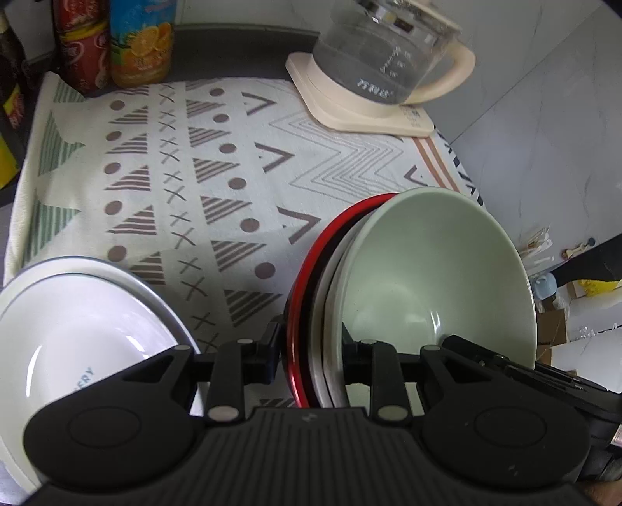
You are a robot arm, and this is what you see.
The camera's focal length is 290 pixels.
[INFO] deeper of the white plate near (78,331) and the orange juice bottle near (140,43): The orange juice bottle.
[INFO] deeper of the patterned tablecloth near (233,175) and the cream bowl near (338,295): The patterned tablecloth.
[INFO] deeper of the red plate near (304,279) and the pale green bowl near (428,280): The pale green bowl.
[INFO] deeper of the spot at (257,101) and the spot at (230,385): The spot at (257,101).
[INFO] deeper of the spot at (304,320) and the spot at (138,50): The spot at (138,50).
